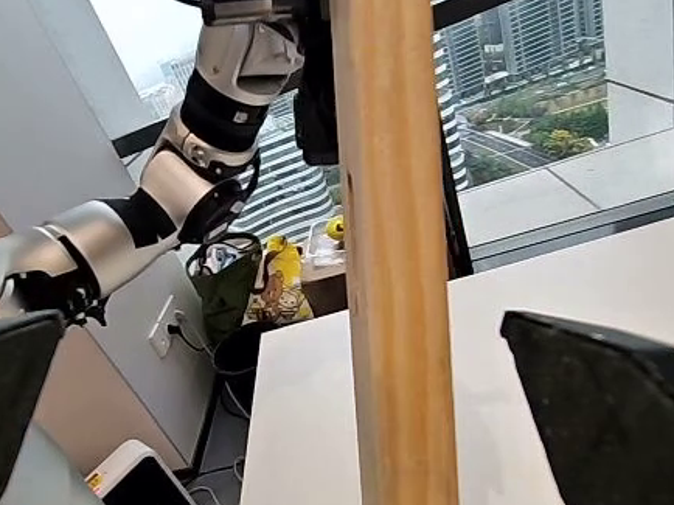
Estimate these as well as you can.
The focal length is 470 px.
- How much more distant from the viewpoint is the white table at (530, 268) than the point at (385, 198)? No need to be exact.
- Around 530 mm
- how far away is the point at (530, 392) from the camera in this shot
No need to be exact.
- Around 91 mm
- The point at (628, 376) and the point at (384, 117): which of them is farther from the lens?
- The point at (384, 117)
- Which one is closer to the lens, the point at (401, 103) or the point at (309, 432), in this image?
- The point at (401, 103)
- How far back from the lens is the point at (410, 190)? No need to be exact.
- Around 111 mm
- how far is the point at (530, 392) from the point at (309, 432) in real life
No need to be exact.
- Around 452 mm
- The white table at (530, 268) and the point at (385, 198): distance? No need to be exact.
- Around 581 mm
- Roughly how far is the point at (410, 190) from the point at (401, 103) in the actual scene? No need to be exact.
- Around 20 mm
